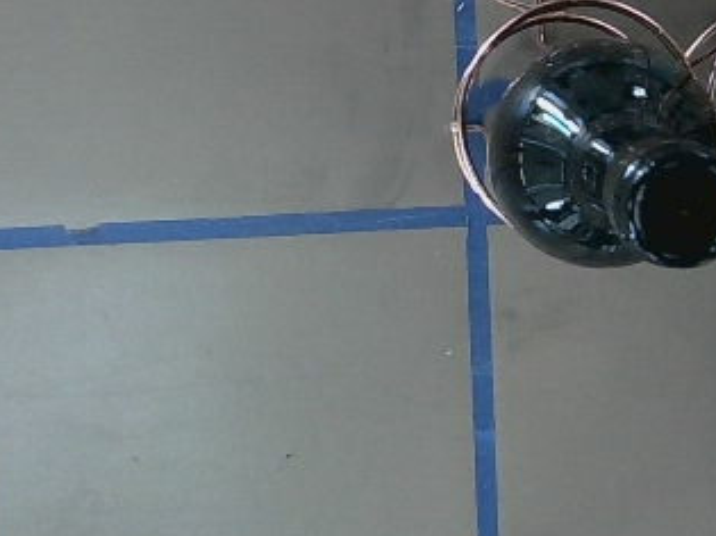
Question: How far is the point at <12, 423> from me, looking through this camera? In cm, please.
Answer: I'd say 51.4 cm.

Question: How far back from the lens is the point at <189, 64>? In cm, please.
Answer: Roughly 48.3 cm from the viewpoint.

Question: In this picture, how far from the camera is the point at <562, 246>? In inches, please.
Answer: Around 12.4 in.

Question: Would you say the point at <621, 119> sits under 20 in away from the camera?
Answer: Yes.

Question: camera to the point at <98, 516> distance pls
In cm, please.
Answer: The depth is 51.8 cm.

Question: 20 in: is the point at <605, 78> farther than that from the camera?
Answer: No.

